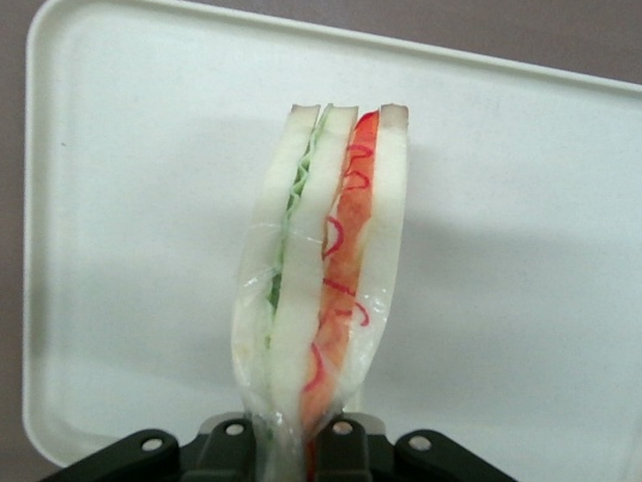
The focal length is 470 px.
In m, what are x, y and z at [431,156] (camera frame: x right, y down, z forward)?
(0.059, -0.045, 0.244)

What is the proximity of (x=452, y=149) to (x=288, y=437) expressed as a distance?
174 millimetres

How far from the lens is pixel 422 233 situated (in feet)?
0.831

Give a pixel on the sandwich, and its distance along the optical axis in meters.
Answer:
(323,263), 0.143 meters

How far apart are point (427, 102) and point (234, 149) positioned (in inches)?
4.06

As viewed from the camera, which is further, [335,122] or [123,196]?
[123,196]

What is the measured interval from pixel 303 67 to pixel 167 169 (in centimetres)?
8.9

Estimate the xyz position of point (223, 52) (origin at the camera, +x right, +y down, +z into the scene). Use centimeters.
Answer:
(-4.9, -9.5, 23.5)

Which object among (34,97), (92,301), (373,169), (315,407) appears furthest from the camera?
(92,301)

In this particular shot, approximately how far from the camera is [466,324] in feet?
0.870

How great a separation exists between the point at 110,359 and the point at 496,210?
236 mm

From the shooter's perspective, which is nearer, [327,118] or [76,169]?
[327,118]

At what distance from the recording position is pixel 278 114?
24.1 centimetres

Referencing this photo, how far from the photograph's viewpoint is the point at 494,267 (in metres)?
0.257

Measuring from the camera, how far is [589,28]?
228 millimetres

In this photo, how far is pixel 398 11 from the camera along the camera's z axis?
9.04 inches

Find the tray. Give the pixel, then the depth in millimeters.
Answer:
(549, 226), 251 millimeters

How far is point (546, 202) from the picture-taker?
0.248 m

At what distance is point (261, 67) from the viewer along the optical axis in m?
0.236
